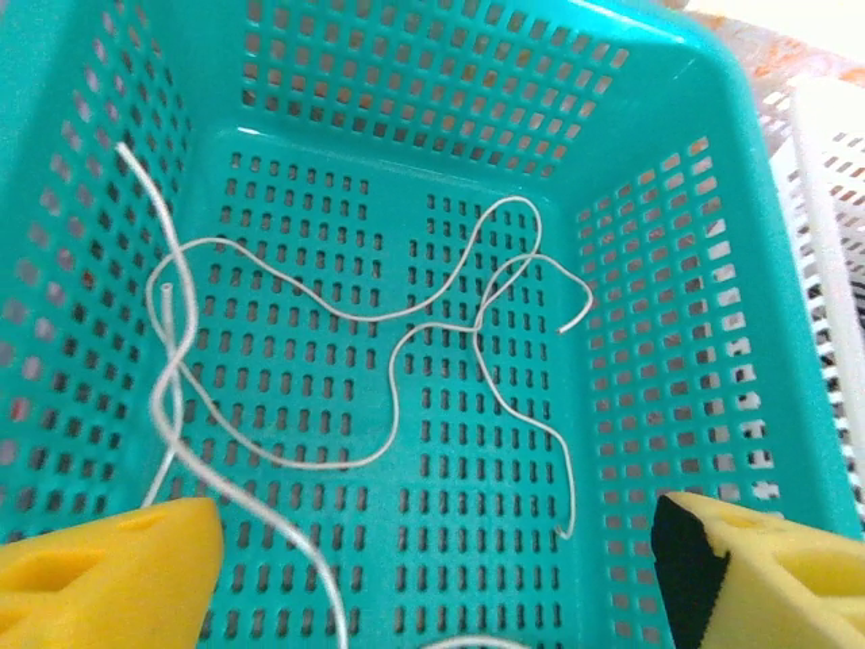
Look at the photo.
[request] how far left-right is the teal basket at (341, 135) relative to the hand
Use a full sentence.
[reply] Laterally, the teal basket at (341, 135) lies away from the gripper tips by 4.7 centimeters to the left.
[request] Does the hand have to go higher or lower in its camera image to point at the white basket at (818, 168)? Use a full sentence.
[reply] To aim directly at the white basket at (818, 168), the end effector must shift, in its own camera frame, up.
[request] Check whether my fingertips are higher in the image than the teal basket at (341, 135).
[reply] No.
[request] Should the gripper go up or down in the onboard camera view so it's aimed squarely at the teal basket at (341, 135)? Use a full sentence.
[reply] In the camera picture, the vertical way to aim at the teal basket at (341, 135) is up.
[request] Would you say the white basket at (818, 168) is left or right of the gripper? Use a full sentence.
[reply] Compared with the jaws, the white basket at (818, 168) is off to the right.
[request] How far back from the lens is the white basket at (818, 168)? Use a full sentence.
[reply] The z-distance from the camera to the white basket at (818, 168) is 23.1 centimeters.
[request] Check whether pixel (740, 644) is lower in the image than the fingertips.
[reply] Yes.
